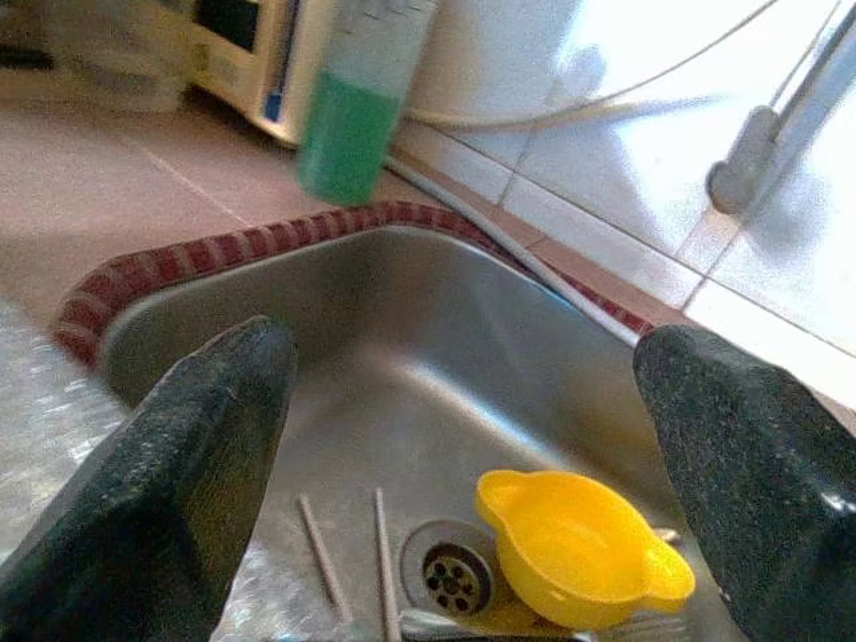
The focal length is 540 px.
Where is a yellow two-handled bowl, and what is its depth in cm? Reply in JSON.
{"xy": [581, 547], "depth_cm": 34.8}
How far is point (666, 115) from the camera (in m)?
0.425
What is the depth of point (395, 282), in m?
0.446
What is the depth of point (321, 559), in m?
0.338
